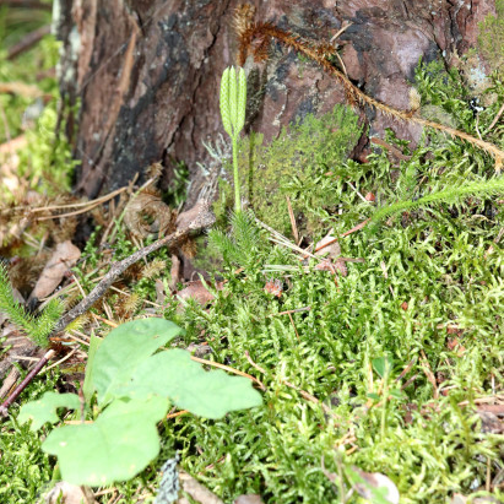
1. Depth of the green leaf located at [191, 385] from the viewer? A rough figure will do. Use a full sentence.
The camera's distance to the green leaf located at [191, 385] comes out to 429 mm.
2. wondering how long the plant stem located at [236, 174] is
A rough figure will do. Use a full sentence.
Judging from the image, the plant stem located at [236, 174] is about 37 mm long.
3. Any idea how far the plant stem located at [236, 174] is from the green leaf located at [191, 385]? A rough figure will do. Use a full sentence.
Taking depth into account, the plant stem located at [236, 174] and the green leaf located at [191, 385] are 114 mm apart.
